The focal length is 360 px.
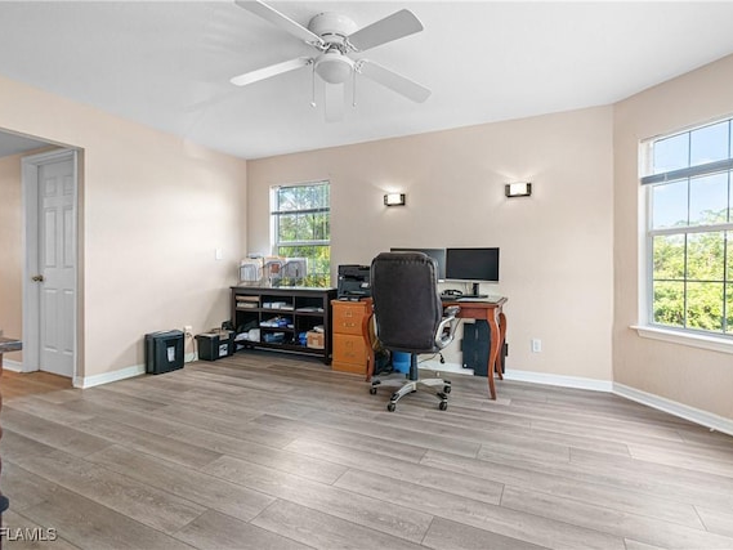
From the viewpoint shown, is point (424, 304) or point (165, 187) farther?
point (165, 187)

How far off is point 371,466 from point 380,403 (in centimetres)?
95

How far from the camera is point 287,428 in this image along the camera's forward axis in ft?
8.39

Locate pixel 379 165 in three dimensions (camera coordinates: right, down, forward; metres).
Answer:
(0.16, -1.31, 4.34)

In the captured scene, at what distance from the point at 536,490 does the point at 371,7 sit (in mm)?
2726

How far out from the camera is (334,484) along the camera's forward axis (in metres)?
1.88

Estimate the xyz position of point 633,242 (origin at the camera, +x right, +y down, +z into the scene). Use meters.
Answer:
(2.32, -0.28, 3.06)

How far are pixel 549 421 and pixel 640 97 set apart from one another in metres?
2.79

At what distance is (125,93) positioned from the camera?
3225 mm

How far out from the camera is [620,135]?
3164 millimetres

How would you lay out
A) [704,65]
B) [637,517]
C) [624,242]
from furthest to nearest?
[624,242]
[704,65]
[637,517]

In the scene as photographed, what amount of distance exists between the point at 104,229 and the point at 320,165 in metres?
2.45

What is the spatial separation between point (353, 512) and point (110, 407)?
94.2 inches

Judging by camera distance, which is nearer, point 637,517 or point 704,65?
point 637,517

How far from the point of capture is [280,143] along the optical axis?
454cm

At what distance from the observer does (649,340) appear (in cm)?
295

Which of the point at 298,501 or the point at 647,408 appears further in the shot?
the point at 647,408

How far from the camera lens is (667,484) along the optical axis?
182 cm

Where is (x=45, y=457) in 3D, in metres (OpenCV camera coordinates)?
(-1.88, 1.08, 2.21)

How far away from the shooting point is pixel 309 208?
4935mm

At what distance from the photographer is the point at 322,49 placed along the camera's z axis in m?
2.23

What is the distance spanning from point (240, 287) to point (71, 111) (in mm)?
2443

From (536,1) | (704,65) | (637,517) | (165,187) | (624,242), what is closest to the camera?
(637,517)
